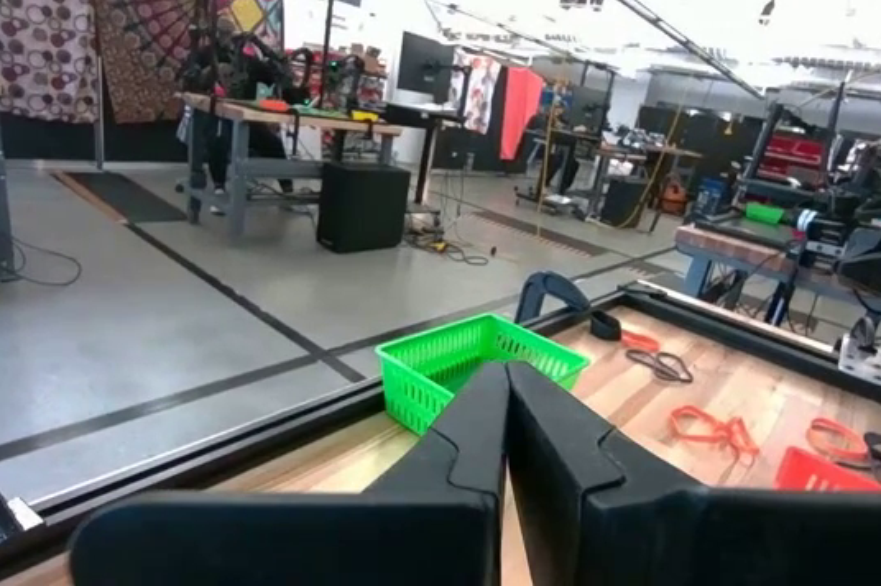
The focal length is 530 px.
The in-plane displacement between the gripper axis and the orange basket at (809, 473) amounts to 23.0 cm right and 18.5 cm down.
Along the gripper's pointing direction, the orange basket at (809, 473) lies ahead of the fingertips by 20.5 cm.
Looking down the gripper's axis, the fingertips are behind the green basket at (429, 361) by 30.8 cm.
Relative to the end effector, the green basket at (429, 361) falls on the left.
